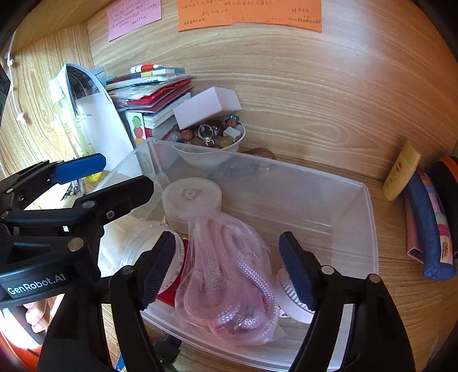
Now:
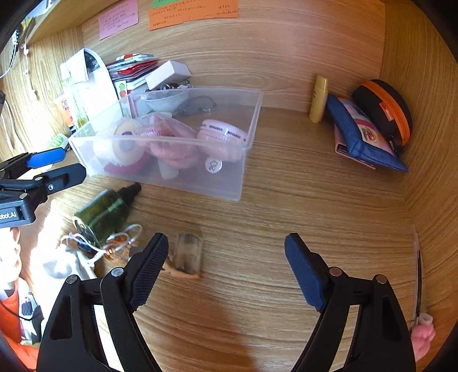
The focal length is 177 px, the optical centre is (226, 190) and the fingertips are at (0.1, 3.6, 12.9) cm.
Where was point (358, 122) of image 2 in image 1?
[441, 231]
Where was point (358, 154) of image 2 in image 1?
[431, 276]
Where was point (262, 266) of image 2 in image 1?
out of view
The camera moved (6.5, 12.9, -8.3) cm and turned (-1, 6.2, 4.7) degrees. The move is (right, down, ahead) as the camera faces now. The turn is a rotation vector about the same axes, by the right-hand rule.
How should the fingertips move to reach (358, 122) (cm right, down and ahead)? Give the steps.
Same point in image 1: (441, 231)
Lens distortion: too large to triangulate
Depth ≈ 19.5 cm
Right of the camera ≈ 19.8 cm
Down from the camera ≈ -10.1 cm
Offset = (right, down, depth) - fingertips = (19.8, -10.1, 19.5) - (0.1, 3.6, 12.9) = (19.7, -13.7, 6.6) cm
Would the fingertips close on that exact spot? no
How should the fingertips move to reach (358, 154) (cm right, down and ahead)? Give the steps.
Same point in image 1: (431, 276)
Lens distortion: too large to triangulate
Depth ≈ 18.5 cm
Right of the camera ≈ 17.8 cm
Down from the camera ≈ -4.9 cm
Offset = (right, down, depth) - fingertips = (17.8, -4.9, 18.5) - (0.1, 3.6, 12.9) = (17.7, -8.5, 5.6) cm
Would the fingertips close on that exact spot? no
